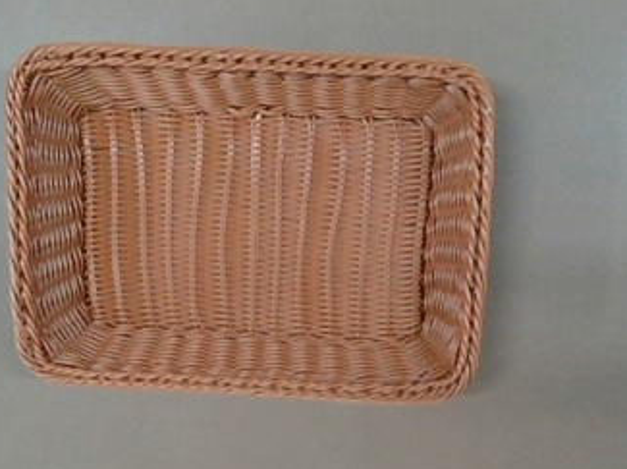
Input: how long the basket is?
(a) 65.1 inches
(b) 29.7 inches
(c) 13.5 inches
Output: c
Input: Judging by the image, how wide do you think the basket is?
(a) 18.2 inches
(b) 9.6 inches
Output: b
